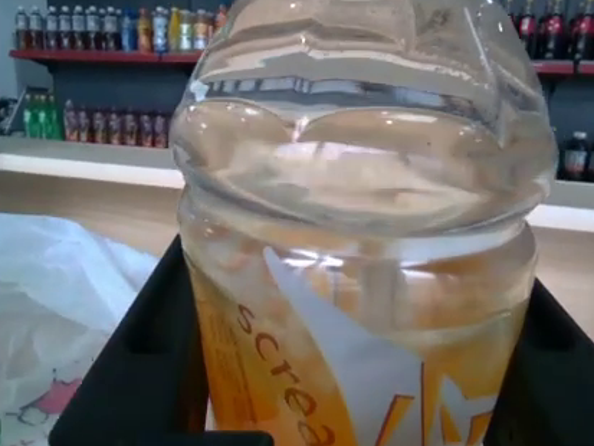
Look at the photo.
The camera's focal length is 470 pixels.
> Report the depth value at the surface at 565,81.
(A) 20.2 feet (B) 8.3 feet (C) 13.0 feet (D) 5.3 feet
D
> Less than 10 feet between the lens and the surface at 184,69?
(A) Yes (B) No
A
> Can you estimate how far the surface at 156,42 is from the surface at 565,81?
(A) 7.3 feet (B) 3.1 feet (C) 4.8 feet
C
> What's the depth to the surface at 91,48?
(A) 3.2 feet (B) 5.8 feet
B
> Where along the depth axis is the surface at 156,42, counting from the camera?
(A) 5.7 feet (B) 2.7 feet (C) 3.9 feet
A
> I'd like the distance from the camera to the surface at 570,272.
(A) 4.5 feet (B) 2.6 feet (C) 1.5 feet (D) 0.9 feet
C
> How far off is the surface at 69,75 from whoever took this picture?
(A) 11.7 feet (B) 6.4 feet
B
